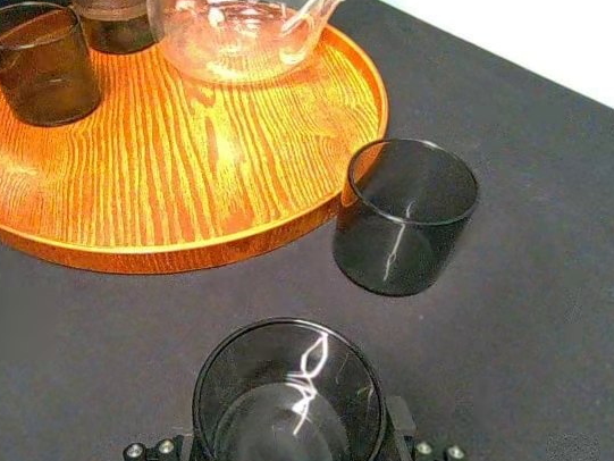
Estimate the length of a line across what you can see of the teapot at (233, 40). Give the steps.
Real span ~ 12.6 cm
Endpoints: (158, 40), (318, 40)
Span in pixels = 318 - 158 = 160 px
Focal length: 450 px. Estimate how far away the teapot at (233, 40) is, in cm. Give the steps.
Depth = focal length * real span / span in pixels = 450 * 12.6 / 160 = 35.4 cm
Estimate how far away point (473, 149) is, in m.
0.328
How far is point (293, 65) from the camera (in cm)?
34.6
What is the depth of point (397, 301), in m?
0.244
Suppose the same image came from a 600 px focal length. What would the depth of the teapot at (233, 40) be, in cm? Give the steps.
Depth = focal length * real span / span in pixels = 600 * 12.6 / 160 = 47.2 cm
